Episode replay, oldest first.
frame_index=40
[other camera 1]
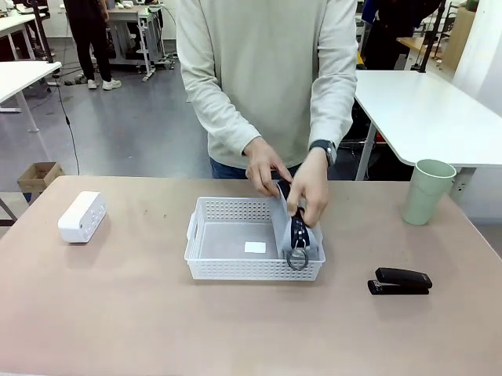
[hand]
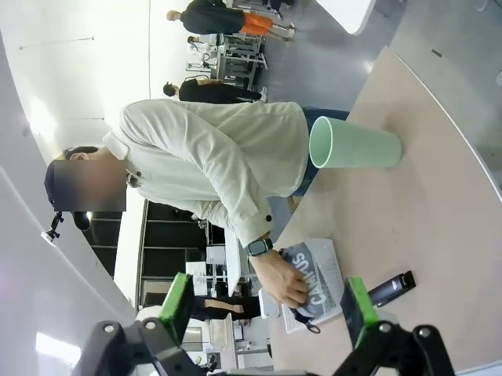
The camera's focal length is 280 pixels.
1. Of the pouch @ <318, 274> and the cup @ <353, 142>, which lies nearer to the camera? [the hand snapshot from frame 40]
cup
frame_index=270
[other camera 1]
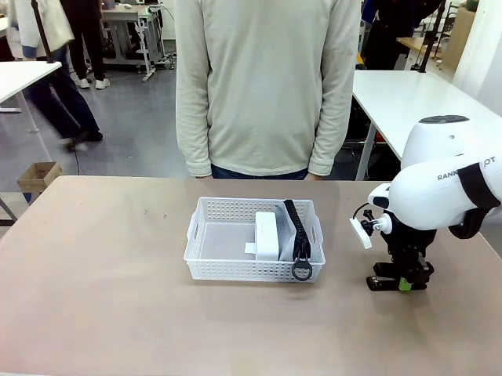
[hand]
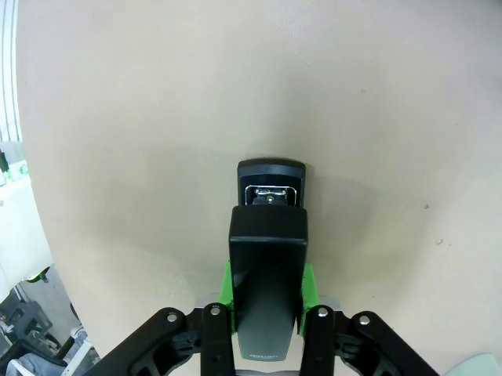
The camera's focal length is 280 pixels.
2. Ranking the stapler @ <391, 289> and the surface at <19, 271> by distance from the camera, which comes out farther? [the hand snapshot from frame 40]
surface at <19, 271>
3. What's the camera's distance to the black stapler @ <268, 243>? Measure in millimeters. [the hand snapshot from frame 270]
93
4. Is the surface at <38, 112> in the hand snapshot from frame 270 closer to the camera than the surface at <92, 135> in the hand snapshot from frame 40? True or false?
true
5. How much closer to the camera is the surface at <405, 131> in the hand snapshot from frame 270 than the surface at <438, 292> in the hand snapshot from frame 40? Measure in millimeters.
244
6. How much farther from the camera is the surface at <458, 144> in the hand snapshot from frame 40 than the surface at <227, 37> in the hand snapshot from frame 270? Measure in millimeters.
222
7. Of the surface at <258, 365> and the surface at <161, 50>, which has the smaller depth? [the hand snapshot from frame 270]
surface at <161, 50>
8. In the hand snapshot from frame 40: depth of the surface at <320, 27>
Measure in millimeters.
2551
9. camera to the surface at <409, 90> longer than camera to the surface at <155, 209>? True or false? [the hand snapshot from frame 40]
false
